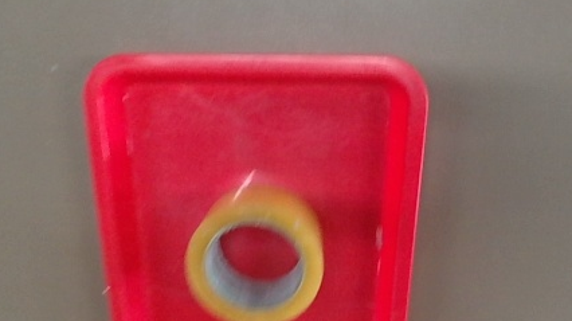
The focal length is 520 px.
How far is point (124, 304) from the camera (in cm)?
47.8
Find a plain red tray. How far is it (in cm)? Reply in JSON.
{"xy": [328, 128], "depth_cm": 43.0}
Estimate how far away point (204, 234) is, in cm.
41.9
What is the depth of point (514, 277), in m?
0.469
